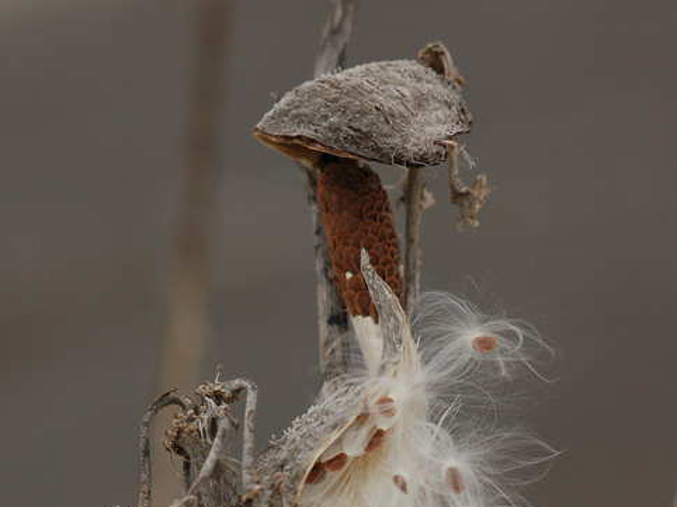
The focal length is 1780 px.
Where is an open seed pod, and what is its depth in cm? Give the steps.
Location: (370, 115)
Endpoints: (257, 127), (465, 107)
Apparent span = √((465 − 257)² + (127 − 107)²) = 209 px
True span ≈ 5.2 cm
Depth = focal length × true span ÷ apparent span = 1780 × 5.2 ÷ 209 = 44.3 cm
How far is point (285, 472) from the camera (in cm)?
43.0
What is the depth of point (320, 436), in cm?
43.2
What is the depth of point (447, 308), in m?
0.481
